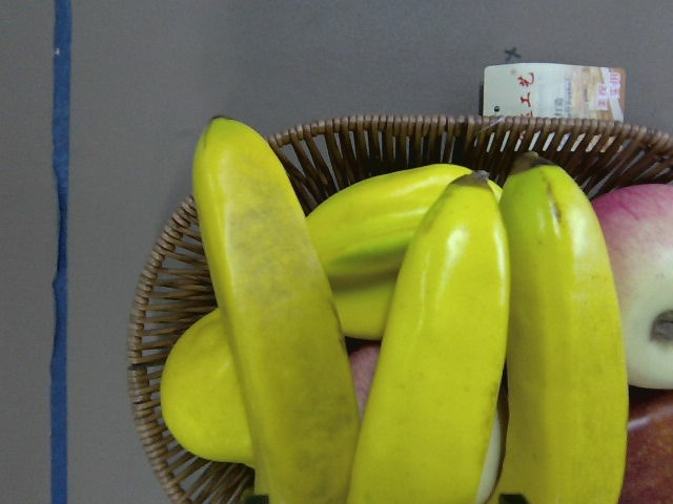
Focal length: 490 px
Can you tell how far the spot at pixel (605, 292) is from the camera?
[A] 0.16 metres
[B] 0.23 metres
A
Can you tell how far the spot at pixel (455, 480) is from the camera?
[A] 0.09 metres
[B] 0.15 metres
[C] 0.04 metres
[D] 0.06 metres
B
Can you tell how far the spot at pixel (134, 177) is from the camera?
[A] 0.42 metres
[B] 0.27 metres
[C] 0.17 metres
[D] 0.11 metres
B
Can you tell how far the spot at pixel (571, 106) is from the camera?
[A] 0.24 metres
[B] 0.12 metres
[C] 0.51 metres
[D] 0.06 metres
A
